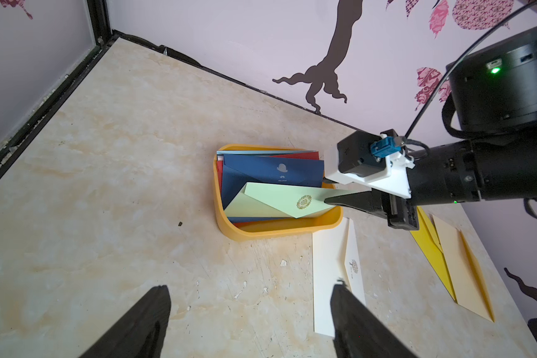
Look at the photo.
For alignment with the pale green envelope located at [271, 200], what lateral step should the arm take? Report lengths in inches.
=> 1.6in to the right
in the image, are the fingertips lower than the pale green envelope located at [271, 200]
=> yes
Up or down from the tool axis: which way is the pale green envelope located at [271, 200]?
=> down
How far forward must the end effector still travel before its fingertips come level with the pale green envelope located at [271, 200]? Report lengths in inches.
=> 8.2in
